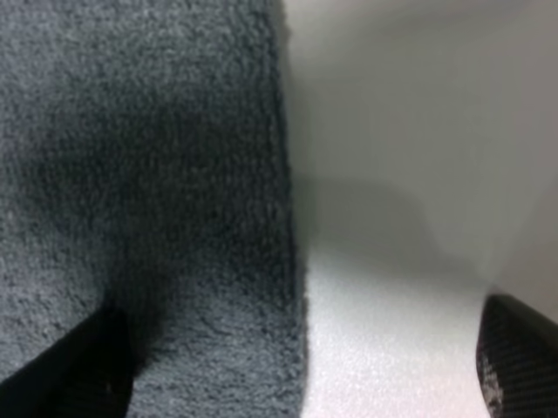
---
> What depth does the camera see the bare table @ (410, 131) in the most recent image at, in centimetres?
Approximately 10.2 cm.
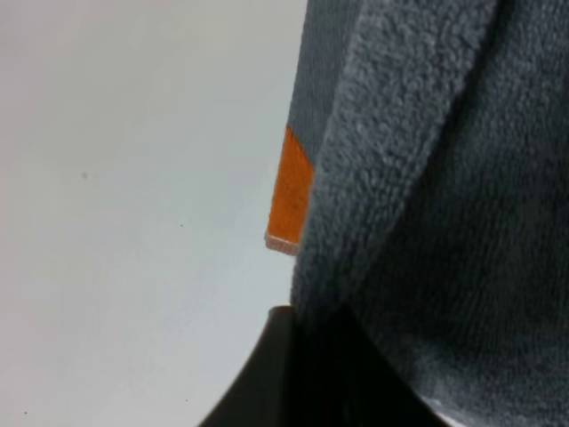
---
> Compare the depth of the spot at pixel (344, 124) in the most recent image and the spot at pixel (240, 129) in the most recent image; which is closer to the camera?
The spot at pixel (344, 124) in the most recent image.
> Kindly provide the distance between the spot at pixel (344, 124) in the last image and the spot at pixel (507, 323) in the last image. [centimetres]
Approximately 5.7 cm.
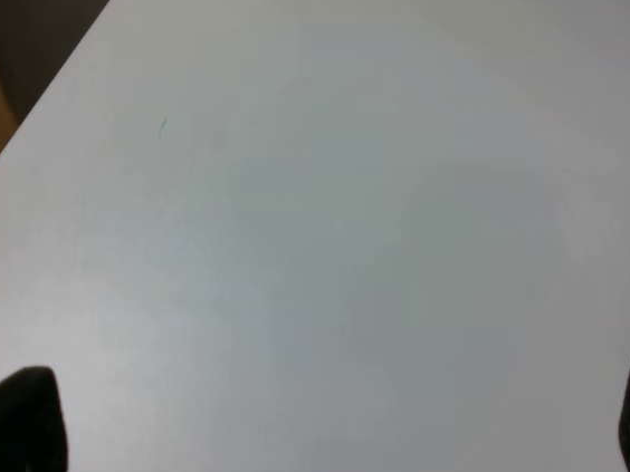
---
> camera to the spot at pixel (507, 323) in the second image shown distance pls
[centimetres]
Approximately 11.9 cm.
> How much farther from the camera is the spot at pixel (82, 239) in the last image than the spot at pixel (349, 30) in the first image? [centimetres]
27.3 cm.
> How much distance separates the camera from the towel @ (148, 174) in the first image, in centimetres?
Approximately 10.4 cm.
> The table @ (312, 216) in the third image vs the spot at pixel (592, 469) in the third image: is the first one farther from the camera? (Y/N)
Y.
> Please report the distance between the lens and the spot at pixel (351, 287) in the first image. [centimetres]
Approximately 11.4 cm.
